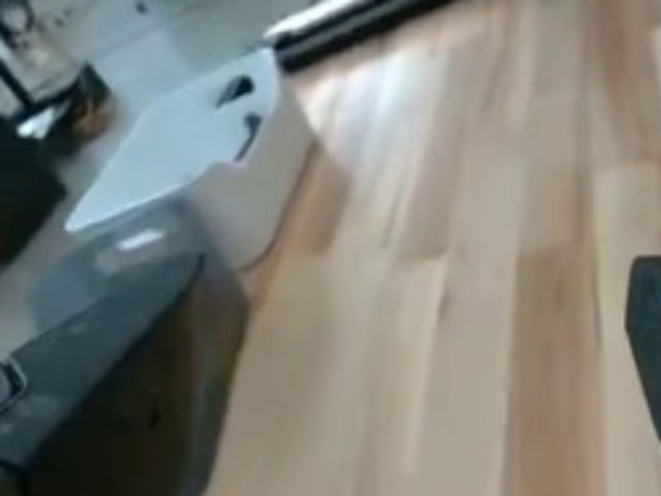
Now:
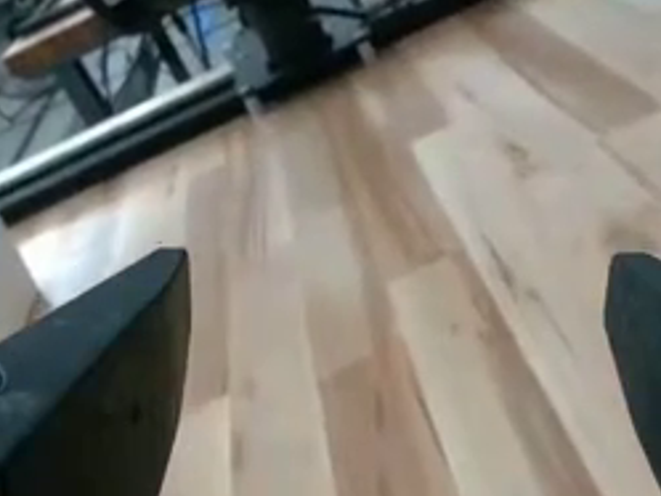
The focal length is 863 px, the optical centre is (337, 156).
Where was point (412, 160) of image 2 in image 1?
[649, 49]
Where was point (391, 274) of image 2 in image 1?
[601, 165]
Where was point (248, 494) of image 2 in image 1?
[445, 341]
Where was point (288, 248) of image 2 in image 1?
[519, 125]
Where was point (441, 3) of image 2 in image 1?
out of view
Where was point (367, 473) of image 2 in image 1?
[537, 343]
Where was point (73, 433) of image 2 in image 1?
on the gripper
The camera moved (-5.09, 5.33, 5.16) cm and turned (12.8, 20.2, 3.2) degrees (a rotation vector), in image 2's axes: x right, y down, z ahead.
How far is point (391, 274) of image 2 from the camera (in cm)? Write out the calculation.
In image 1: (601, 165)
Lens distortion: small
Corrected for the turn = (601, 165) rotated by (-12.8, -20.2, -3.2) degrees = (296, 353)
Shift in x = 296 - 391 = -95 px
Pixels from centre = 296 - 337 = -41 px
Depth = (focal length · move right - pixels from centre · move ahead) / shift = (863 · (-5.09) - (-41) · 5.16) / (-95) = (-4392.67 - (-211.56)) / (-95) = -4181.11 / (-95) = 44.0 cm
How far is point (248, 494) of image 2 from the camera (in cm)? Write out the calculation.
In image 1: (445, 341)
Lens distortion: small
Corrected for the turn = (445, 341) rotated by (-12.8, -20.2, -3.2) degrees = (149, 565)
Shift in x = 149 - 248 = -99 px
Pixels from centre = 149 - 337 = -188 px
Depth = (focal length · move right - pixels from centre · move ahead) / shift = (863 · (-5.09) - (-188) · 5.16) / (-99) = (-4392.67 - (-970.08)) / (-99) = -3422.59 / (-99) = 34.6 cm
